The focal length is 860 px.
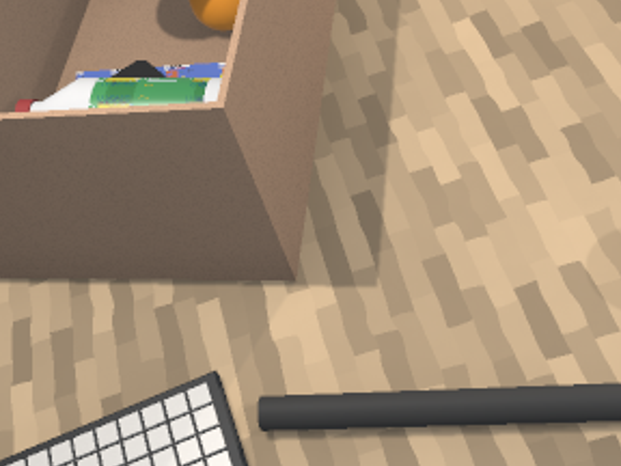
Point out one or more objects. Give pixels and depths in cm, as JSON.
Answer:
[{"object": "hammer", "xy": [546, 404], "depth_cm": 60.0}]

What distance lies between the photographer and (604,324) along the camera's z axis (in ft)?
2.13

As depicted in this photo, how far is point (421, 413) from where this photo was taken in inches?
24.19

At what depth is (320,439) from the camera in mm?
643

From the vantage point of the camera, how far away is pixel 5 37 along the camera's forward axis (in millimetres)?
808

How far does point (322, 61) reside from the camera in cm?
82.8

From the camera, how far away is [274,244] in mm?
674

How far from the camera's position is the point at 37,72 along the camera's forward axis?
0.87m
